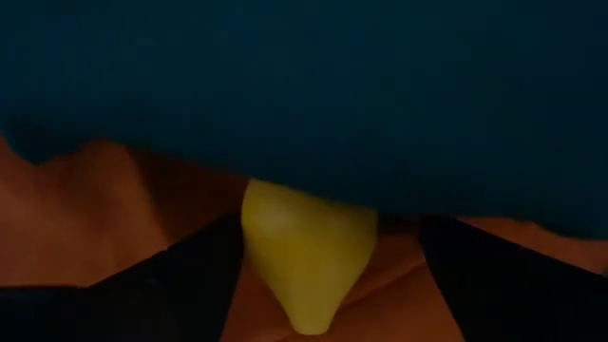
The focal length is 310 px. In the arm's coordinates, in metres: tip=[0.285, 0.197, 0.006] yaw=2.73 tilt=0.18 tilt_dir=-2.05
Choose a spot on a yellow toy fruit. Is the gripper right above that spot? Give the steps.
Yellow toy fruit: pixel (311, 234)
Where the gripper would land: (334, 227)
Gap right in the image ≈ -0.008 m
Gap up in the image ≈ 0.008 m (measured in the arm's xy plane; from this camera angle, the point appears below the landing spot)
Image right, in the arm's axes = (cos(yaw), sin(yaw)) = (cos(2.73), sin(2.73)) = (-0.916, 0.400)
Image up, in the arm's axes = (-sin(yaw), cos(yaw)) = (-0.400, -0.916)
Move = gap right × image right + gap up × image up = -0.008 × (-0.916, 0.400) + 0.008 × (-0.400, -0.916) = (0.004, -0.011) m
New position = tip + move = (0.285, 0.197) + (0.004, -0.011) = (0.289, 0.186) m
Length of the move = √(0.004² + (-0.011)²) = 0.012 m
Lined up (within 0.02 m)? 0.012 < 0.02, so yes
